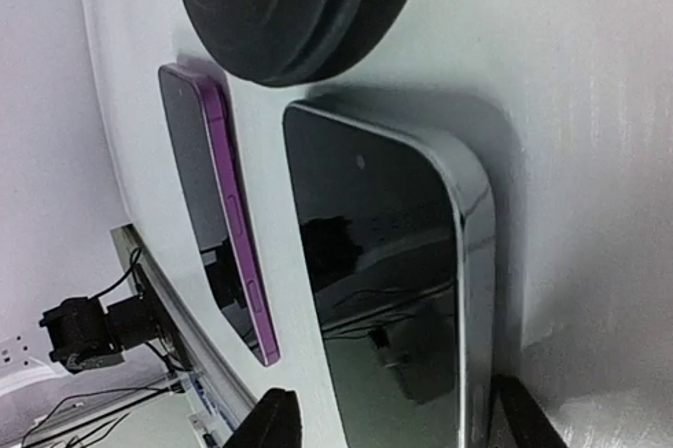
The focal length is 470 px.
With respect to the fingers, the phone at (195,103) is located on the left.
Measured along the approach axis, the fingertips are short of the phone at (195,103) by 0.103 m.
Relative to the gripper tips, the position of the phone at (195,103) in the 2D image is higher.
